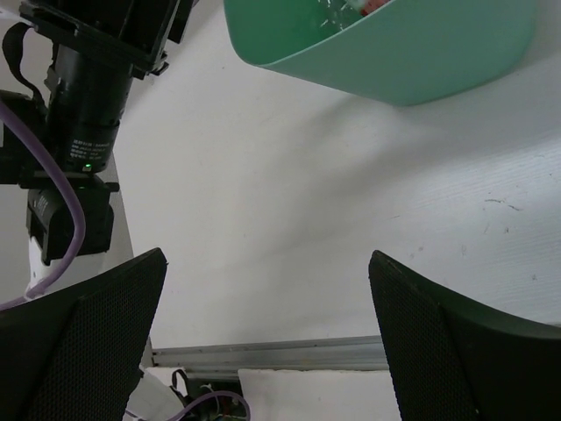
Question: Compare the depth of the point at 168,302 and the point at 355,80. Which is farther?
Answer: point at 168,302

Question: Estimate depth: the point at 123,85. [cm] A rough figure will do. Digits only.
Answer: 28

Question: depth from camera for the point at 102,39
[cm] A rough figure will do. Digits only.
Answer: 23

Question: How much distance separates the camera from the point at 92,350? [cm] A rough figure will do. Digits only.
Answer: 9

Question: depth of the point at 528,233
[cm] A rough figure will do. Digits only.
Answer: 37

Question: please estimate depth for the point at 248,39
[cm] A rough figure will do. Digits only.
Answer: 29

